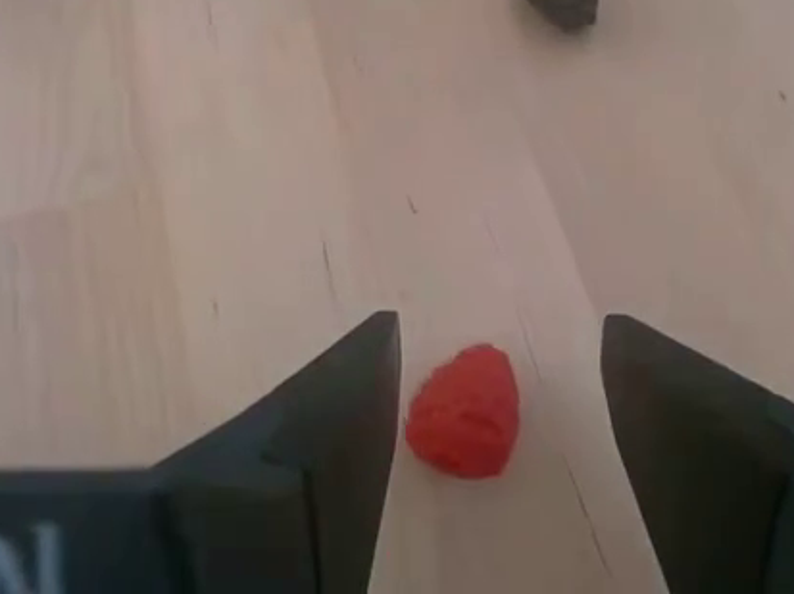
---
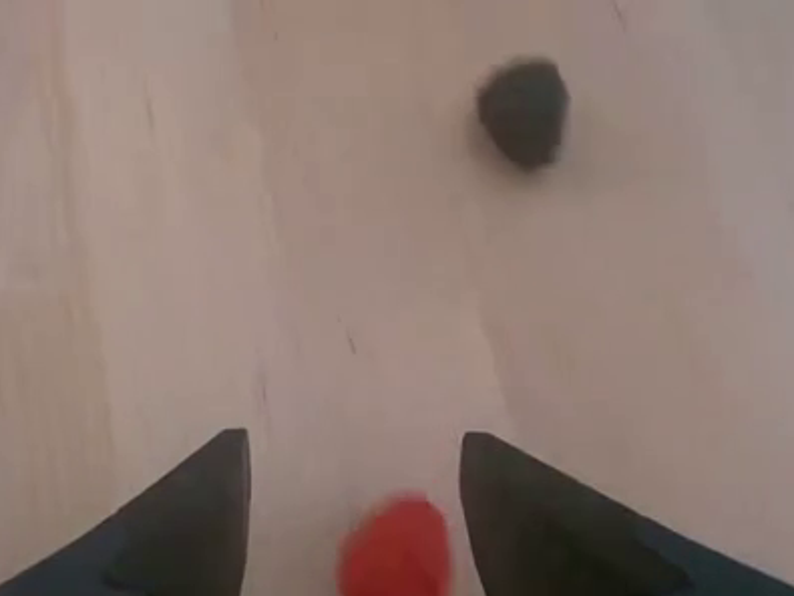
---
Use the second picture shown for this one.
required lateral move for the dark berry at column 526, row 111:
Right
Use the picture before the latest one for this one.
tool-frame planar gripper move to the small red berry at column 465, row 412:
8 mm to the left, 19 mm down
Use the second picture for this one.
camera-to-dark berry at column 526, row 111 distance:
165 mm
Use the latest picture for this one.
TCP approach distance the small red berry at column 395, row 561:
14 mm
